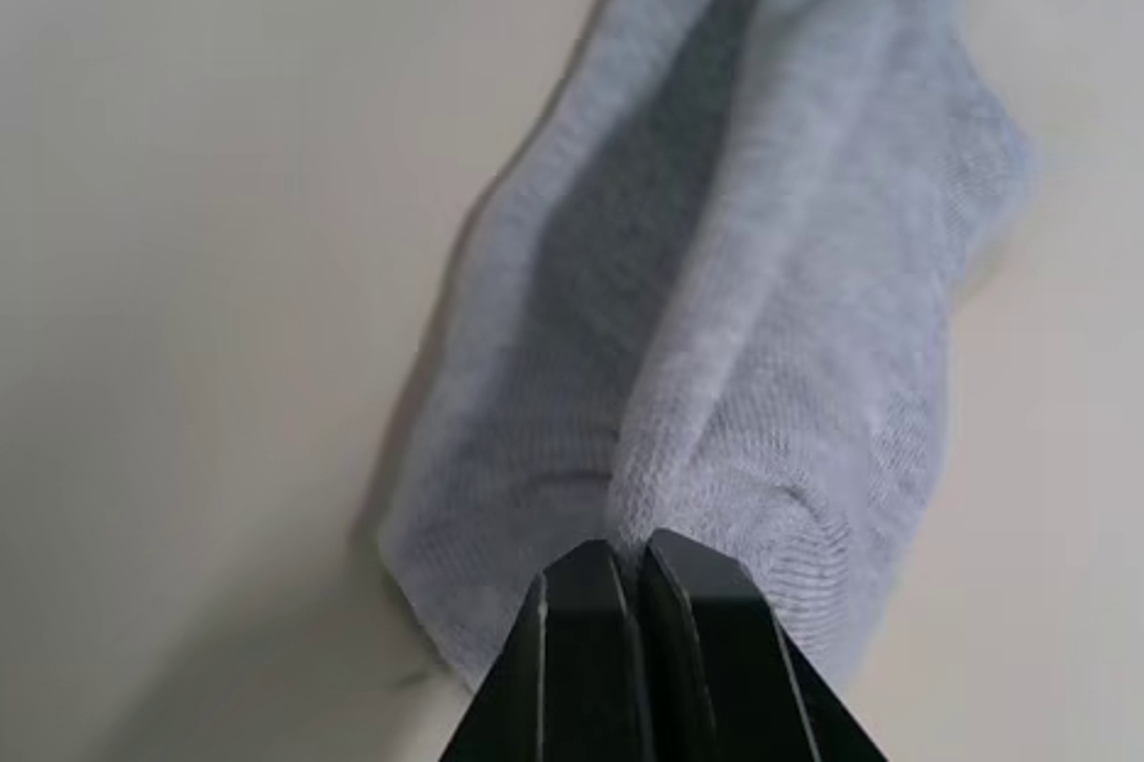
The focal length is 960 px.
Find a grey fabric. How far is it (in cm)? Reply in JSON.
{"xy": [756, 413], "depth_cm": 12.4}
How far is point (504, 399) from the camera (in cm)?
14.2
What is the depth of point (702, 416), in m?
0.11
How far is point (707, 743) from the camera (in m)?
0.06
